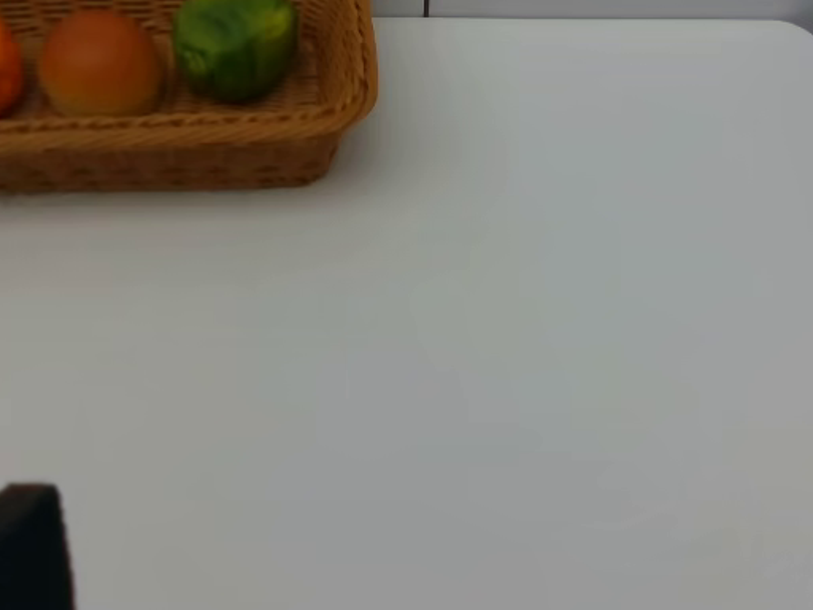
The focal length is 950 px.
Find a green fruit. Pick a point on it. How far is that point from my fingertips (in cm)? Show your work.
Where the fingertips would meet: at (451, 524), depth ≈ 12.0 cm
Green fruit: at (235, 26), depth ≈ 51.5 cm
Forward = object depth - fingertip depth = 51.5 - 12.0 = 39.5 cm
Right of the fingertips ≈ -10.0 cm
Down from the fingertips ≈ -16.6 cm
Distance = √(forward² + right² + down²) = √(39.5² + (-10.0)² + (-16.6)²) = 44.0 cm
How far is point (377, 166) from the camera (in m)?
0.551
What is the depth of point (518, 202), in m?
0.533
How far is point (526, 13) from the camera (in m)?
0.638
